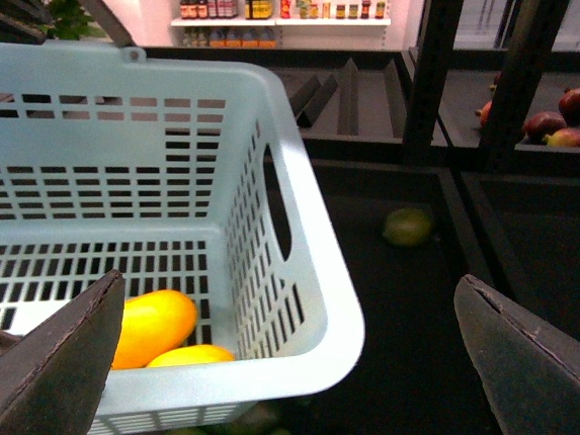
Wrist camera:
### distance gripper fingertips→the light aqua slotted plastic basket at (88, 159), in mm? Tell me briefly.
Close to 335 mm.

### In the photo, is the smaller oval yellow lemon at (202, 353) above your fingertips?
No.

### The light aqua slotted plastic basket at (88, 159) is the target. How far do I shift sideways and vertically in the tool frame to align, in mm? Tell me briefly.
It's 169 mm to the left and 91 mm down.

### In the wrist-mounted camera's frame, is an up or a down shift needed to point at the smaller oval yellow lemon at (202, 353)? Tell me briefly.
Down from the camera's view.

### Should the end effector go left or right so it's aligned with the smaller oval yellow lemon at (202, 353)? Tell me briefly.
From what I can see, left.

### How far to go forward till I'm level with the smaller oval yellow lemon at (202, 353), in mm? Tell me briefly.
127 mm ahead.

